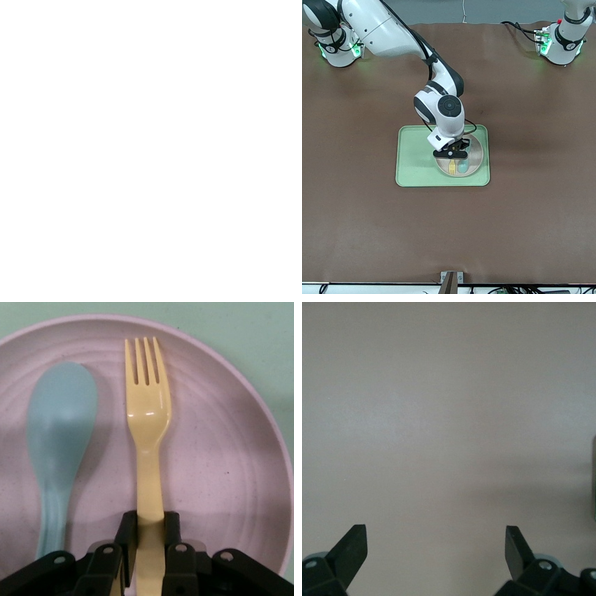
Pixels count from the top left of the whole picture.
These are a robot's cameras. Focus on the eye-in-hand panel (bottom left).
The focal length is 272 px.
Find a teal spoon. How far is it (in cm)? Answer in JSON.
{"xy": [63, 421], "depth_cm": 14.1}
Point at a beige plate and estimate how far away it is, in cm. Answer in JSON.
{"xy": [237, 471], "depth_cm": 15.6}
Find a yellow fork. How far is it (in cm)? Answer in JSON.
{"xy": [147, 407], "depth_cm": 14.6}
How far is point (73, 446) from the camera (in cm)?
14.4
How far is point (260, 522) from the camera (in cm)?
15.8
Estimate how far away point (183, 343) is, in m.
0.140
